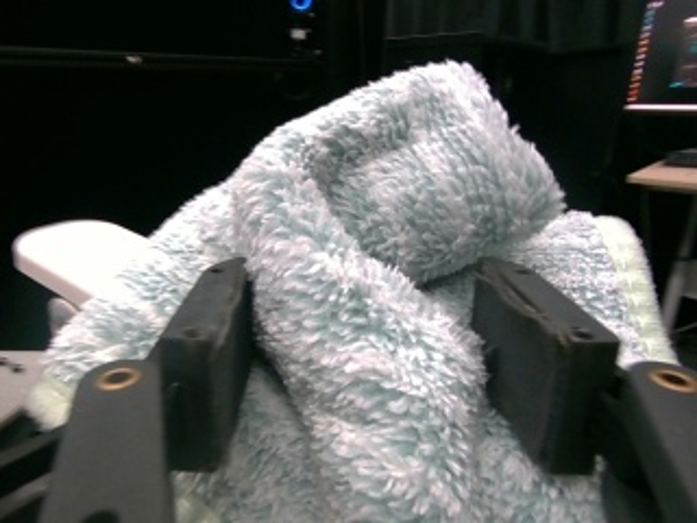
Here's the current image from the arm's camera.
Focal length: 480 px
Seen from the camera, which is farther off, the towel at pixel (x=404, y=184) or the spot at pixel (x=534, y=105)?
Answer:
The spot at pixel (x=534, y=105).
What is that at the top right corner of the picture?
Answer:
It's a screen showing a dark display with some colored marks.
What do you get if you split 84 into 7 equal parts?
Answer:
Each part is 12, because 7 times 12 makes 84.
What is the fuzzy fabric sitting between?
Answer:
The two black gripper jaws
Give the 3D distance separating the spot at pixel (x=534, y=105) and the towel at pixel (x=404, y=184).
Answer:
2199 millimetres.
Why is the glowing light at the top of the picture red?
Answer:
It isn't red; it's blue.
